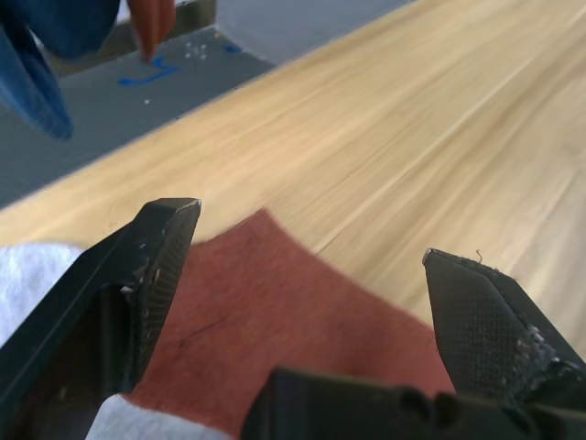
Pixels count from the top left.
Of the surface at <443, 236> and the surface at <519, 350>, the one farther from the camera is the surface at <443, 236>.
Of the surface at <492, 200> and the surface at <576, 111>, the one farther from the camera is the surface at <576, 111>.
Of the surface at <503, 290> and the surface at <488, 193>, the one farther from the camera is the surface at <488, 193>.
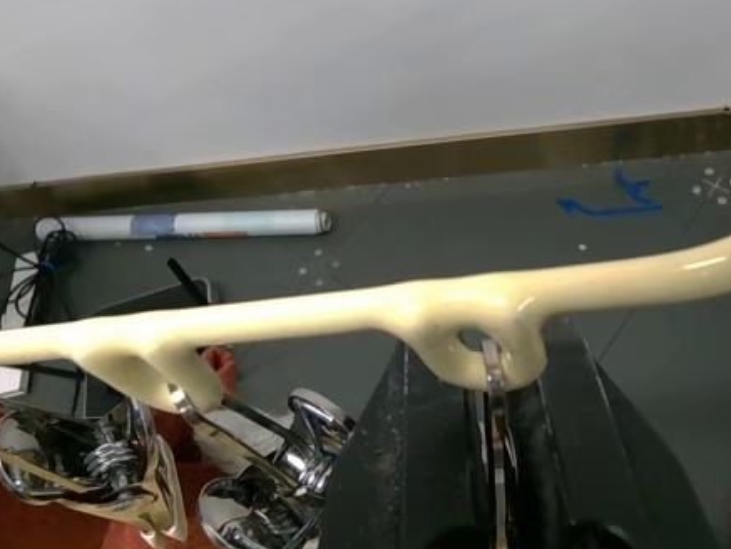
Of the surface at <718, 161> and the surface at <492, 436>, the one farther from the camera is the surface at <718, 161>.
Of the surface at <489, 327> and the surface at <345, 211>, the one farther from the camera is the surface at <345, 211>.
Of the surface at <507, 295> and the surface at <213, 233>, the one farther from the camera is the surface at <213, 233>.
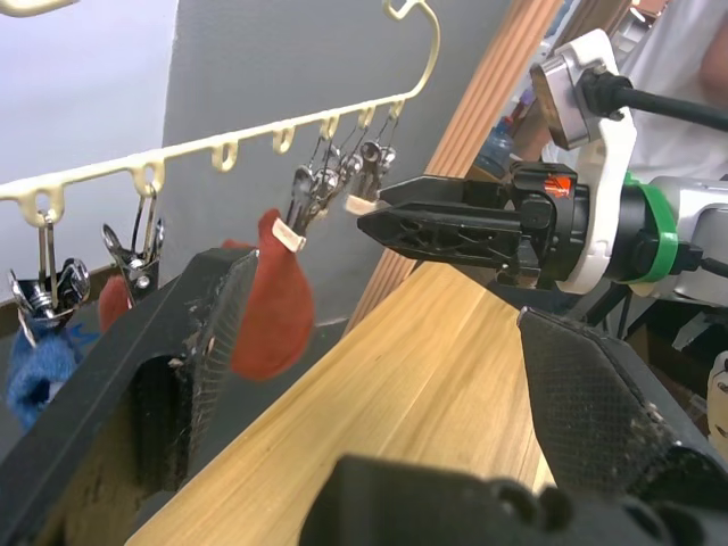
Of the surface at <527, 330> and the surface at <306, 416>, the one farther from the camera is the surface at <306, 416>.
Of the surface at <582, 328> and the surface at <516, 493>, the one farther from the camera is the surface at <582, 328>.
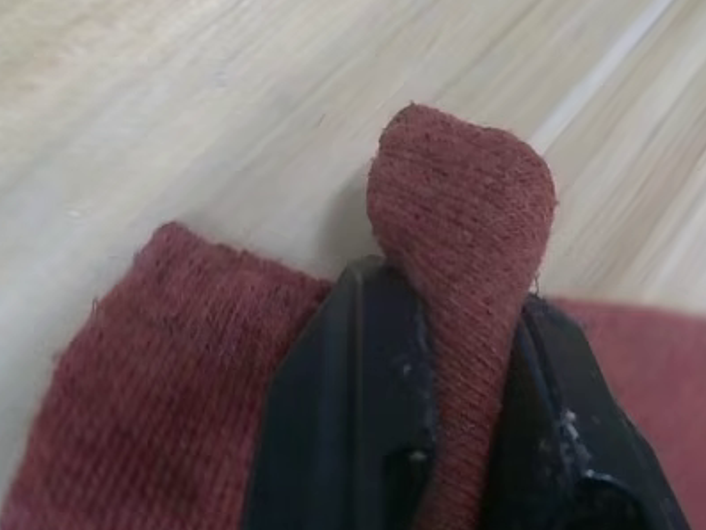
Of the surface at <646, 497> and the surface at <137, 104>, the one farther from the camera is the surface at <137, 104>.
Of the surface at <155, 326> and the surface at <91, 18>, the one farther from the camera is the surface at <91, 18>.
